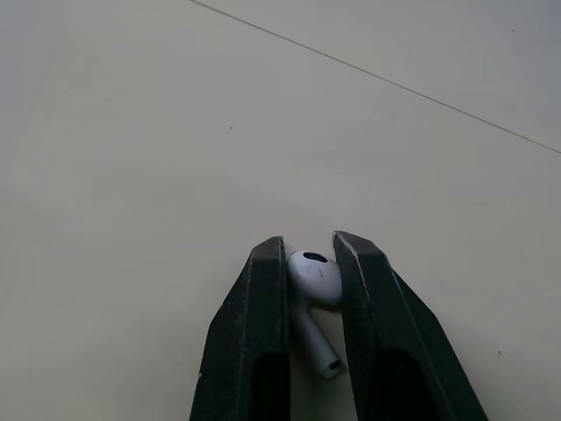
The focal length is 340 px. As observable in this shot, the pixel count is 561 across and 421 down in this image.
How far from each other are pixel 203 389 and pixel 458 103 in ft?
0.544

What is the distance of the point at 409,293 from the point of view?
6.8 centimetres

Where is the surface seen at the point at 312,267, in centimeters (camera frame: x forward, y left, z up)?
(8.4, -0.7, -1.4)

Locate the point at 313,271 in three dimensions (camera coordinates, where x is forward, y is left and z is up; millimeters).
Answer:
(84, -8, -15)

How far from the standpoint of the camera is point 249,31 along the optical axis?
0.615 feet

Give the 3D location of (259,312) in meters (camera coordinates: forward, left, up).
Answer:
(0.065, 0.004, -0.019)

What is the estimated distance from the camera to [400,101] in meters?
0.160

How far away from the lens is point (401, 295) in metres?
0.067

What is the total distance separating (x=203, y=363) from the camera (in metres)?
0.060

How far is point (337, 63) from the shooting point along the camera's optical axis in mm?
174

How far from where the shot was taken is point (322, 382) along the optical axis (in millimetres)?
79

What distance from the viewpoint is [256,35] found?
0.186m

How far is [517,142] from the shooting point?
0.150 metres
